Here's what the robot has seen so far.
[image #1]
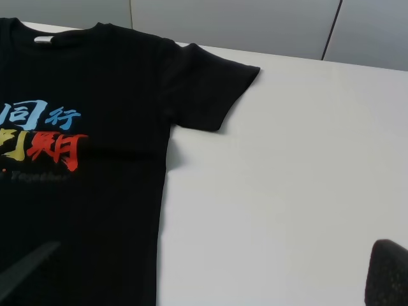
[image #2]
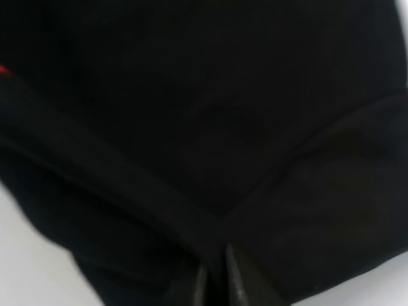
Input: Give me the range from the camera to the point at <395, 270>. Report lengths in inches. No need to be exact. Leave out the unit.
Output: 8
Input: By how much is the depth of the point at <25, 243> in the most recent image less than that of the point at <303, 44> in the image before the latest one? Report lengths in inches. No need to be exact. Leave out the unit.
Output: 20
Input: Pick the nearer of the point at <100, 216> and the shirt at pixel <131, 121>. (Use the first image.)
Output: point at <100, 216>
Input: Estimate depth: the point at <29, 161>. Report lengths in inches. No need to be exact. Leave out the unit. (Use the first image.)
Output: 17
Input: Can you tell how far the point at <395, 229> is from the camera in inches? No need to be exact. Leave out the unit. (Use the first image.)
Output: 16
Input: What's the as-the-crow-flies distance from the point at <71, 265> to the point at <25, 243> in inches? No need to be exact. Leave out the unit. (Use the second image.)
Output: 1
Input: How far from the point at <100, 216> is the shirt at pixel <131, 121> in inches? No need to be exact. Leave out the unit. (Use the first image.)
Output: 6
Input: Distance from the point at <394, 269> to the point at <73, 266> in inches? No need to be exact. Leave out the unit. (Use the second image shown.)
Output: 7
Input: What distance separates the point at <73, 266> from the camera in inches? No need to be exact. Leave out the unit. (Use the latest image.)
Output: 8
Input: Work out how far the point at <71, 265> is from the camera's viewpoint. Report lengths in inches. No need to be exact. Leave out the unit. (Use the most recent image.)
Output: 8
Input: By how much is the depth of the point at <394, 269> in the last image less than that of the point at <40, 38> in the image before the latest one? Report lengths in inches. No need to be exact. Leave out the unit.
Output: 15
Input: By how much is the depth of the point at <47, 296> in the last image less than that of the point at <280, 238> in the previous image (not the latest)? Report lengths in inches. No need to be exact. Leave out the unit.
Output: 7
